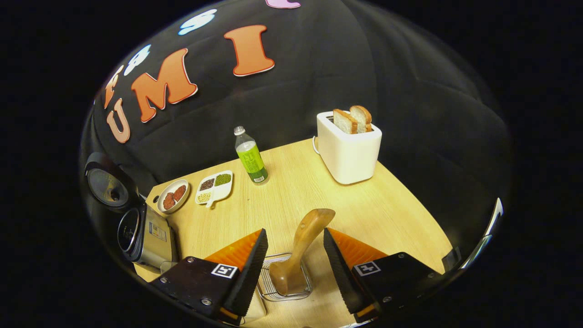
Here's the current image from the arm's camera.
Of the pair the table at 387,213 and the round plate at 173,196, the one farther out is the round plate.
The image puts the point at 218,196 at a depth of 435mm.
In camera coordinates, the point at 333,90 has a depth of 524mm.
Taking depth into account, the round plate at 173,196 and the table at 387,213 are 781mm apart.
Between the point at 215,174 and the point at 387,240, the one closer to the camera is the point at 387,240.
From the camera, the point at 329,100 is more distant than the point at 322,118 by 145mm.
